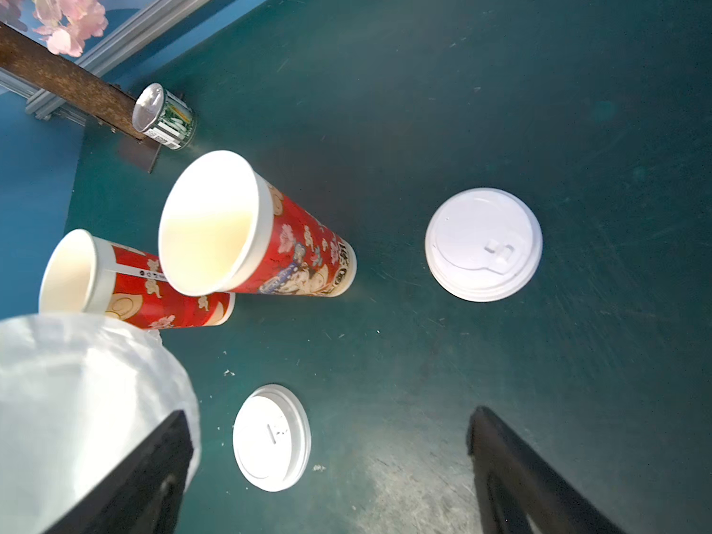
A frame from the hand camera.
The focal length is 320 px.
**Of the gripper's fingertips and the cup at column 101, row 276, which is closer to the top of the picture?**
The cup at column 101, row 276 is nearer the top of the picture than the gripper's fingertips.

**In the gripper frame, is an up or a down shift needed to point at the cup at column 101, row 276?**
In gripper coordinates, the vertical direction toward the cup at column 101, row 276 is down.

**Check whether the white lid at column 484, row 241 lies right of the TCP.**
yes

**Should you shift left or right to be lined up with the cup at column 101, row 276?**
I'd say left.

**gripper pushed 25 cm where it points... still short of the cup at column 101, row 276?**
no

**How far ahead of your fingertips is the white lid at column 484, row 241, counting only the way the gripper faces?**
Estimated 17.6 cm.

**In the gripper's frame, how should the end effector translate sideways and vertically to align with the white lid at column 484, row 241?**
Go 13.2 cm to the right and 2.2 cm down.

